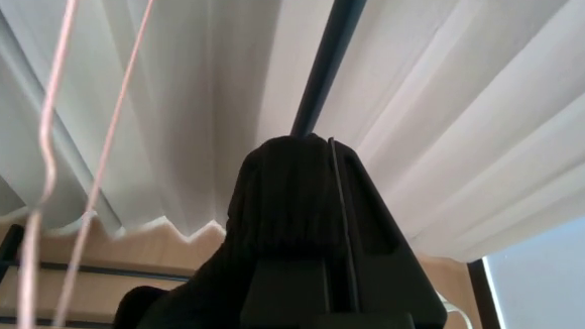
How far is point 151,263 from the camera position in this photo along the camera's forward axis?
1.236 m

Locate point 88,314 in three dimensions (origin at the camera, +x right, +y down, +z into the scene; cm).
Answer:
(-69.1, 50.7, 108.9)

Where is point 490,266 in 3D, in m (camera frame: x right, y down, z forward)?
(0.828, 0.428, 1.326)

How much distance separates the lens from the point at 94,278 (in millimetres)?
1163

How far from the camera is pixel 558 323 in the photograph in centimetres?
102.1

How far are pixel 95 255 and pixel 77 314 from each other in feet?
0.672

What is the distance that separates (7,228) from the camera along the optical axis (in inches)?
41.57

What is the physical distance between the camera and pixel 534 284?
44.51 inches

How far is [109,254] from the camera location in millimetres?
1219

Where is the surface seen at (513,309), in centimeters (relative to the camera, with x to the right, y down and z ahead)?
(84.1, 55.0, 119.8)

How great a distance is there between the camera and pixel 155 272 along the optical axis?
3.989 ft

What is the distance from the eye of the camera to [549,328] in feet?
3.448

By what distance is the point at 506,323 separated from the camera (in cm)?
121.6
